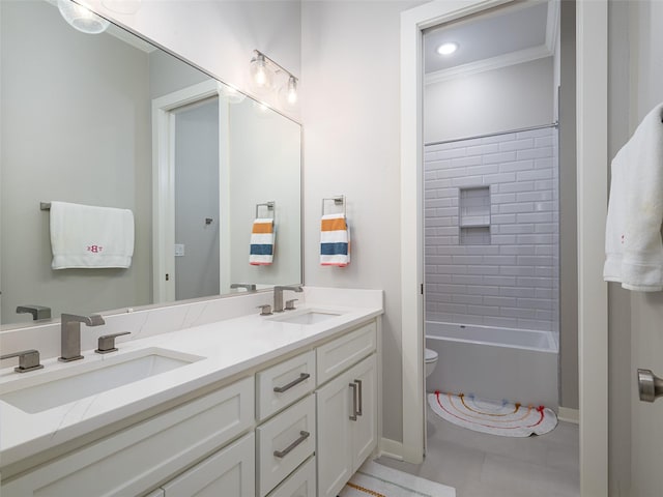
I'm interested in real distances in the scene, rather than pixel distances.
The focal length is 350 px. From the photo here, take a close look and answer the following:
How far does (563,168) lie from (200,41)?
2195mm

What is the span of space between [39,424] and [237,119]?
4.88 ft

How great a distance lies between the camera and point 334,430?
1420 mm

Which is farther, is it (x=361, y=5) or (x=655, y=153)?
(x=361, y=5)

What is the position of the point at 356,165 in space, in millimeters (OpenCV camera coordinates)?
(143, -469, 1978)

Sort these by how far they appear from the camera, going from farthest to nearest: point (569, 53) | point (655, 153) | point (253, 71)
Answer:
point (569, 53)
point (253, 71)
point (655, 153)

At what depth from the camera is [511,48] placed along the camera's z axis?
2.98m

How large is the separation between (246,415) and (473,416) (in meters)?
1.91

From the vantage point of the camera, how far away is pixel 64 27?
3.56 ft

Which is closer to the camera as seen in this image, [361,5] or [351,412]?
[351,412]

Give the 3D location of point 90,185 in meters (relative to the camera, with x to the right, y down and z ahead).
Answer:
(-0.78, -0.20, 1.15)

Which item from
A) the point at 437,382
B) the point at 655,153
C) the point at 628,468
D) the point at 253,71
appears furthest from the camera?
the point at 437,382

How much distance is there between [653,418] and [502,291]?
7.48ft

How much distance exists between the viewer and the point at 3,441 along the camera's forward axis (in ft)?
1.80

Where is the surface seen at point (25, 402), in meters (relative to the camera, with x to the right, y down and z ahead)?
(-0.73, 0.36, 0.83)

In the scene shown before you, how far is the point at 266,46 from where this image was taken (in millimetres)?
1901

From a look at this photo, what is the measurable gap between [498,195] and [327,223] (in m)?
1.99

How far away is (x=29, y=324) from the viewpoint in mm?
983

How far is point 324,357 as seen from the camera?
4.50ft

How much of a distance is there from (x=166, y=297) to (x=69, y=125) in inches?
25.9

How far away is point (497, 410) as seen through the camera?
243 centimetres

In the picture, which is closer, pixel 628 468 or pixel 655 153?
pixel 655 153

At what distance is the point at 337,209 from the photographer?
2.05 m
